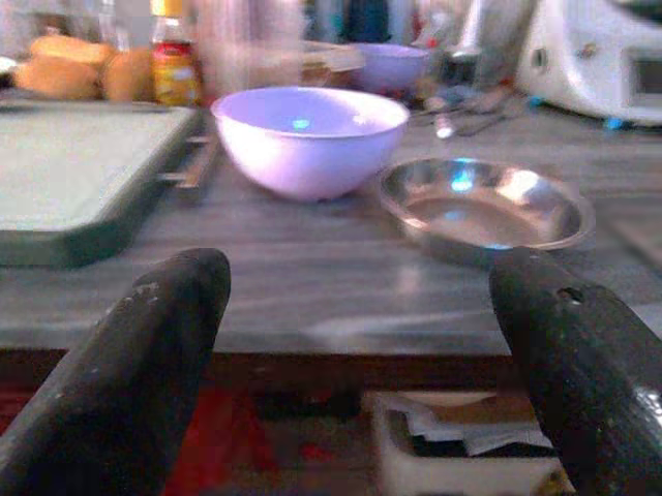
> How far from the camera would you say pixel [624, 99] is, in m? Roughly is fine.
0.56 m
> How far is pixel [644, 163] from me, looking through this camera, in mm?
461 mm
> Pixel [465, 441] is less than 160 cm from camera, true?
Yes
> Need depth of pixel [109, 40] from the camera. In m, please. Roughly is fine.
0.57 m
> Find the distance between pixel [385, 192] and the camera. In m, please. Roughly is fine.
0.29 m
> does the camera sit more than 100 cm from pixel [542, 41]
No
